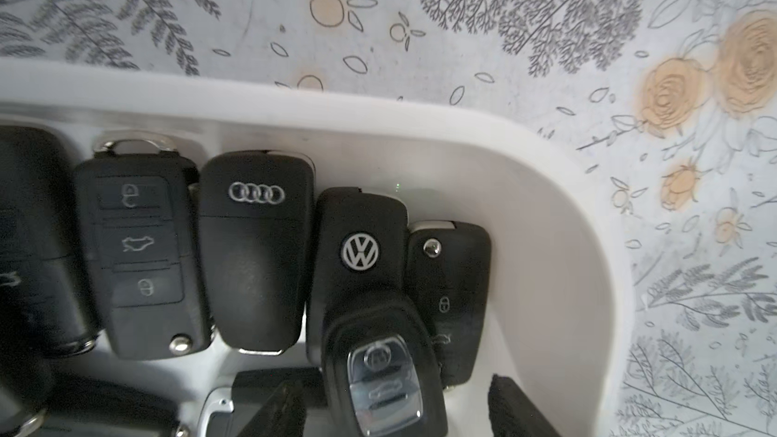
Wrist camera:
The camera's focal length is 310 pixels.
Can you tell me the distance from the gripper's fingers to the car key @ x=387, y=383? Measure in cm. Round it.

1 cm.

